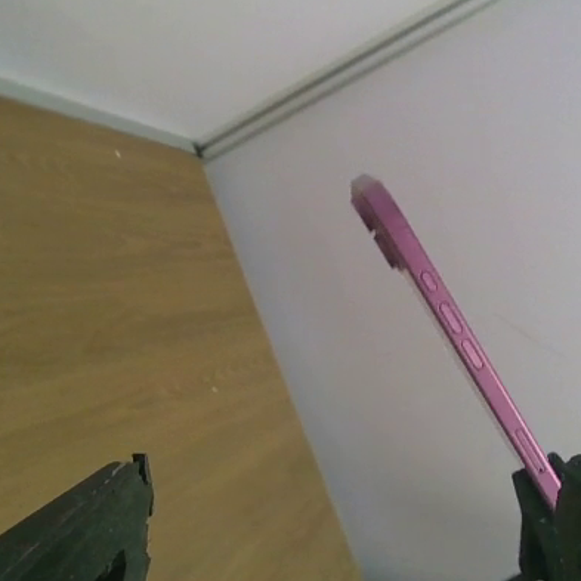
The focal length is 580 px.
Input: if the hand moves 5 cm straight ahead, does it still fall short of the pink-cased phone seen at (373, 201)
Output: yep
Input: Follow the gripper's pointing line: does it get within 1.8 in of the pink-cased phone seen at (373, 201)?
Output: yep
